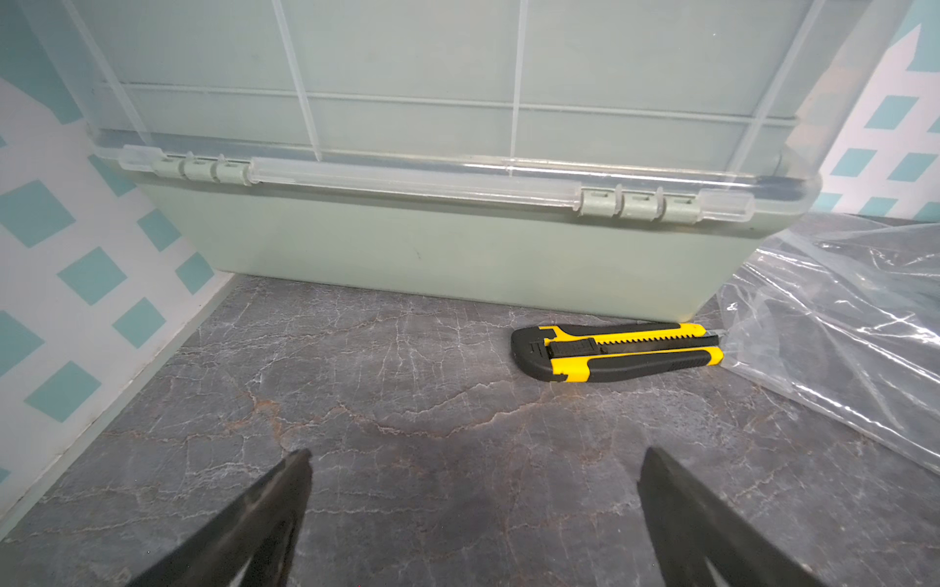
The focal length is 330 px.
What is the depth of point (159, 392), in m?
0.212
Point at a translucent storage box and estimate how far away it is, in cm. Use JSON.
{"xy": [550, 153], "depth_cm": 16.3}
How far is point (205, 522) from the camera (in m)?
0.165
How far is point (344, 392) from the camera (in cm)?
21.3
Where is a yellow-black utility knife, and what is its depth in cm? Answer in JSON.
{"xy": [559, 353], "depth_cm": 21.3}
